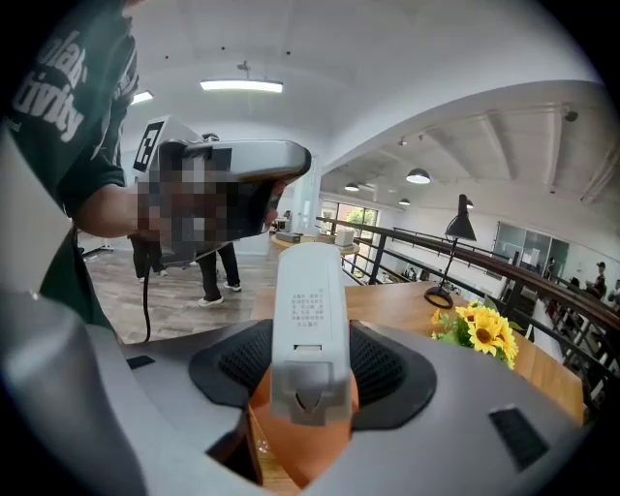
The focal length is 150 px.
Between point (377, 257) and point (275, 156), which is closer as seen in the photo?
point (275, 156)

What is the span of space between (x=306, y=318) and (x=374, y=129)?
7.303 feet

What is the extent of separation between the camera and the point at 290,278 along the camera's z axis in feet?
0.318

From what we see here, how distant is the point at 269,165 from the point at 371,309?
52.5 centimetres

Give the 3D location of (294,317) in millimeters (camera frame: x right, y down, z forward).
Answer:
(-11, 43, 86)

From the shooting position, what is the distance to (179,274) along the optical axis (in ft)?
5.487

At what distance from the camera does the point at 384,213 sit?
250.56 inches

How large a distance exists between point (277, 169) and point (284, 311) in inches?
3.97

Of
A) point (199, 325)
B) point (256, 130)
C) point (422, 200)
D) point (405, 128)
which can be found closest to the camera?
point (199, 325)

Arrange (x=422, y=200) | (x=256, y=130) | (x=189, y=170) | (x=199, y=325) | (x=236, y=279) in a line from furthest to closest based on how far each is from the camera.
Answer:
(x=422, y=200) → (x=256, y=130) → (x=236, y=279) → (x=199, y=325) → (x=189, y=170)

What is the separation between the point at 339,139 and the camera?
2.362 m

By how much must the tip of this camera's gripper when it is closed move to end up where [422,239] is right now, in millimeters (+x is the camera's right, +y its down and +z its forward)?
(947, -129, 956)

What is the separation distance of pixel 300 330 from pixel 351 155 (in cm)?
274.1

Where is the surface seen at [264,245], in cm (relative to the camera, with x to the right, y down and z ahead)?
(-101.9, -6.8, 307.8)

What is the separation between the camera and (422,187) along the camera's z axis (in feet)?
16.811

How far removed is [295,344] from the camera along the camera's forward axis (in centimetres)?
8.1

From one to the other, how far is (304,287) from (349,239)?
55.60 inches

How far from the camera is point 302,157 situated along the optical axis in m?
0.104

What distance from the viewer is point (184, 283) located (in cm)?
153.1

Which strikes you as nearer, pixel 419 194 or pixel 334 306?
pixel 334 306

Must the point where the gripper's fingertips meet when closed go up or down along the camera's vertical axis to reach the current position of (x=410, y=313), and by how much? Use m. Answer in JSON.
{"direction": "down", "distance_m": 0.185}

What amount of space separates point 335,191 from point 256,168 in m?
6.107

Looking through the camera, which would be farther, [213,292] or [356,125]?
[356,125]

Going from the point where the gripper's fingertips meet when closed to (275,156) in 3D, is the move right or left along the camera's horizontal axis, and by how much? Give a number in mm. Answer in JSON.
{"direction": "left", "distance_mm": 20}

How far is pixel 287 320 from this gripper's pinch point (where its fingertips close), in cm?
2.4

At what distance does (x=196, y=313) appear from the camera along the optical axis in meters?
1.151

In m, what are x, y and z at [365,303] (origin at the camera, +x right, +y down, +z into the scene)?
(0.199, 0.204, 0.503)
